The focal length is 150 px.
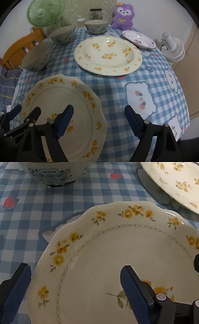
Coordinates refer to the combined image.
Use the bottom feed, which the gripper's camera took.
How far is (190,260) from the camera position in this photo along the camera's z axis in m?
0.16

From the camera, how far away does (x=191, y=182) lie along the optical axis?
10.42 inches

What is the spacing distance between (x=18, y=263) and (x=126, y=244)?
0.13 metres

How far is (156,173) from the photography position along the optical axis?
8.20 inches

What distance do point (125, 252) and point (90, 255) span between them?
0.131ft

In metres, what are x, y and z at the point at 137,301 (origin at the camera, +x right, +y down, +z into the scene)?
(0.025, 0.036, 0.085)

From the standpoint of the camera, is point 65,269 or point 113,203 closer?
point 65,269

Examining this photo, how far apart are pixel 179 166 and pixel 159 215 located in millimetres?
213

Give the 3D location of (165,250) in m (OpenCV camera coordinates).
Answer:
(0.082, 0.011, 0.170)

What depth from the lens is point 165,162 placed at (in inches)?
10.72

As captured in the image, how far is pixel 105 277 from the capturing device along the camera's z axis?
0.15 meters

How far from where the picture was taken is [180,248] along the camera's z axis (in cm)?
16.9

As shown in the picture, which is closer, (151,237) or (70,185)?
(151,237)

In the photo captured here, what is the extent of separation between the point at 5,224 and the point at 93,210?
0.12 meters

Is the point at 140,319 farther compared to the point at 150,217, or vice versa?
the point at 150,217

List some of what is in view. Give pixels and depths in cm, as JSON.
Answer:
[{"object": "round yellow-flowered plate", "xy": [184, 179], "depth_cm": 26.5}]

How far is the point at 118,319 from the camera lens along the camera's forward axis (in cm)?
13.3

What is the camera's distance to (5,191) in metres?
0.19
